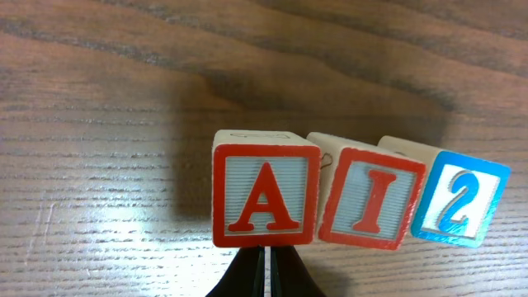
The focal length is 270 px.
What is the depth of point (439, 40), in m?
0.106
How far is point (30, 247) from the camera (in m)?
0.095
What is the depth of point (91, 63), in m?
0.087
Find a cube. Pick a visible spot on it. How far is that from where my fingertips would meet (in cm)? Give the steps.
Where the fingertips would meet: at (263, 243), depth ≈ 9.5 cm
Cube: at (266, 161), depth ≈ 7.2 cm
Ahead = object depth − fingertip depth = 7.2 − 9.5 = -2.3 cm
Right of the fingertips ≈ 0.1 cm
Down from the fingertips ≈ -3.0 cm
Straight-line distance = √(ahead² + right² + down²) = √((-2.3)² + 0.1² + (-3.0)²) = 3.8 cm
